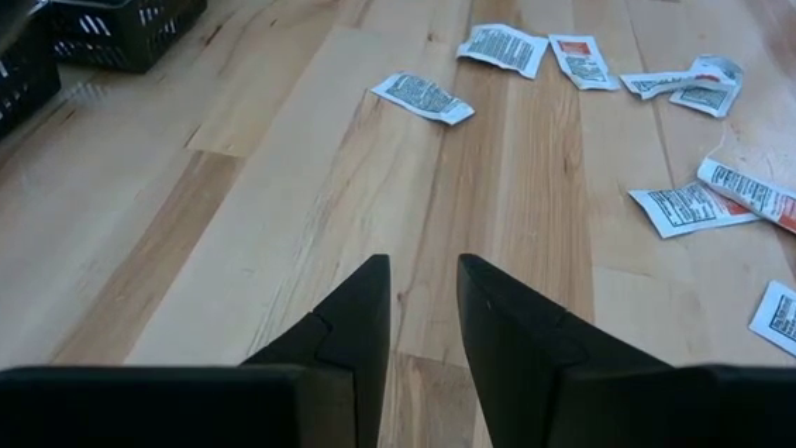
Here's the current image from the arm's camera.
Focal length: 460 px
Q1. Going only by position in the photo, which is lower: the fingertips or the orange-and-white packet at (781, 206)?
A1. the fingertips

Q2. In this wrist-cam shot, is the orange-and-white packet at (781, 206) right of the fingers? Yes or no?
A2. yes

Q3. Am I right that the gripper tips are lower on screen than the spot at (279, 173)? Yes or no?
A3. yes

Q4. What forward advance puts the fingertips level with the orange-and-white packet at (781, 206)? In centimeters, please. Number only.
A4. 11.4

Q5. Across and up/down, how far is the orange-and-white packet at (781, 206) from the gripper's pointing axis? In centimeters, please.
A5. right 18.7 and down 2.5

